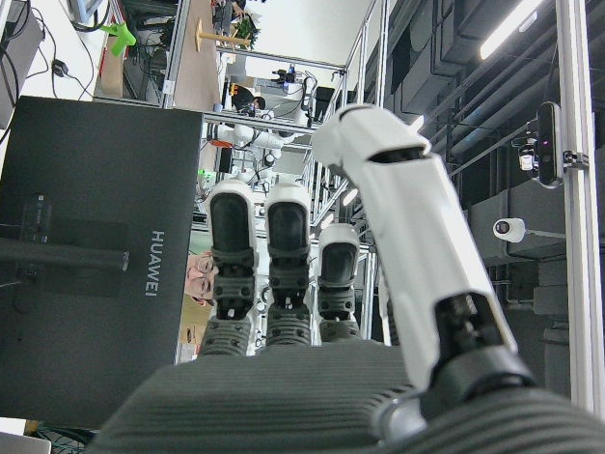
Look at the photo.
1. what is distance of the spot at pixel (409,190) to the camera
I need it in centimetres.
11.2
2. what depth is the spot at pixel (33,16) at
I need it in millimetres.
832
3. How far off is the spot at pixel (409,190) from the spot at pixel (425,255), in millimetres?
19
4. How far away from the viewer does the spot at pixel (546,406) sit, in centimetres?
7.7
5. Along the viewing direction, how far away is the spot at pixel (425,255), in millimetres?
102
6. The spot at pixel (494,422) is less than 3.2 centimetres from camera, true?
No.
